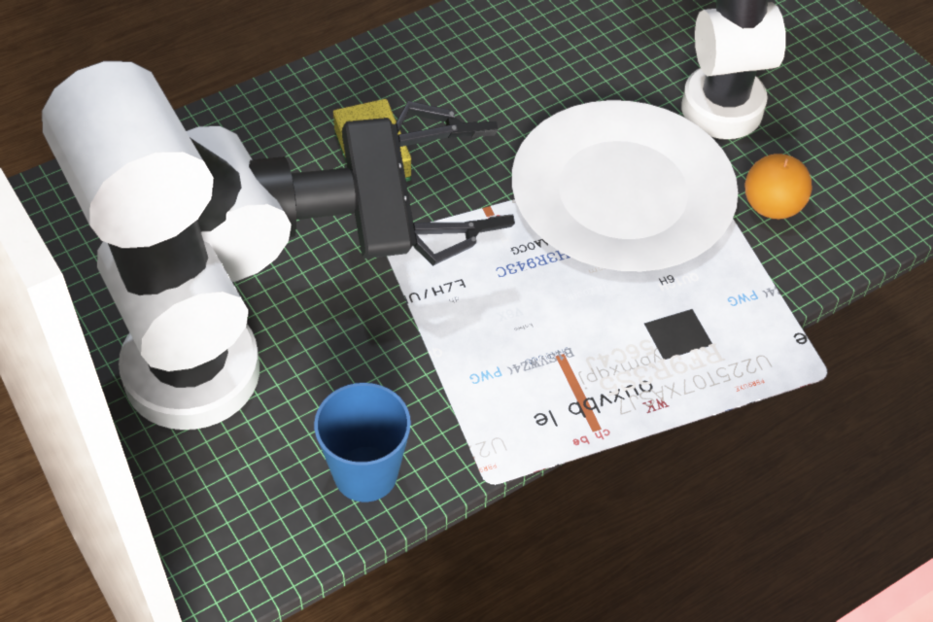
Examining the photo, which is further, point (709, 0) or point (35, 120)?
point (35, 120)

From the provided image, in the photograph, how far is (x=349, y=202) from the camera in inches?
53.60

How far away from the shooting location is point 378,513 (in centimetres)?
132.0

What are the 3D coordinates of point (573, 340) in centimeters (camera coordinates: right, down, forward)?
(11.1, 3.1, 144.2)

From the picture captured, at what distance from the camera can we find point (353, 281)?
1482 millimetres

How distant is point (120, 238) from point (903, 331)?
1.655 meters

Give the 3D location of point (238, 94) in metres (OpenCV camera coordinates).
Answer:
(-0.269, -0.255, 1.639)

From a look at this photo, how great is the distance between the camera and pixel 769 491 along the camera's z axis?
221.7 cm

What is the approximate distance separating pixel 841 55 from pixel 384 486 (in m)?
0.822

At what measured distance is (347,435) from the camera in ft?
4.387

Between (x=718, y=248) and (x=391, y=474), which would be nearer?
(x=391, y=474)

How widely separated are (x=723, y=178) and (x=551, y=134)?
7.93 inches

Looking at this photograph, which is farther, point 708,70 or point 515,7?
point 515,7

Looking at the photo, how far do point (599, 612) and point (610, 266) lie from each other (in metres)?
0.788

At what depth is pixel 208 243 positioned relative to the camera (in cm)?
129.3

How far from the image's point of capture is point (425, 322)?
1451mm

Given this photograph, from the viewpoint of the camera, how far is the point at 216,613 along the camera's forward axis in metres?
1.257

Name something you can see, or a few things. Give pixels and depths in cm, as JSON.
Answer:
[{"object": "plate", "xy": [624, 186], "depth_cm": 156.4}]
